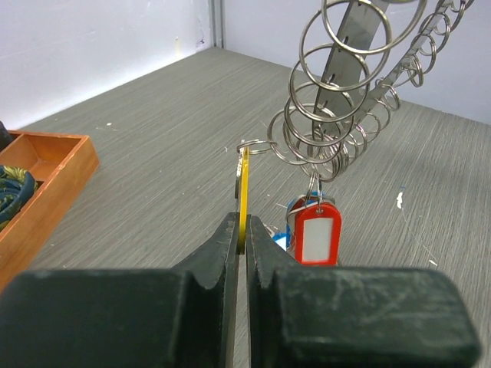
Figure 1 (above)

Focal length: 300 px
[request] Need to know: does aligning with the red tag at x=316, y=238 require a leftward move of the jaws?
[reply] nope
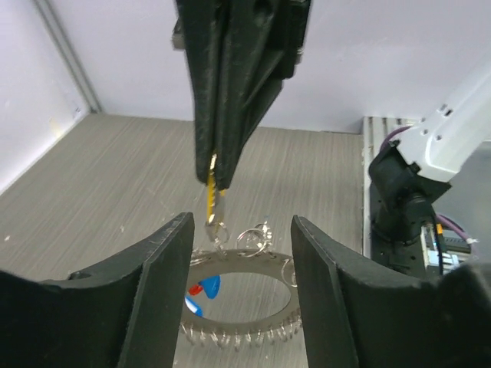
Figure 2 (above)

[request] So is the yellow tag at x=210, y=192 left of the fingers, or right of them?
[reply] left
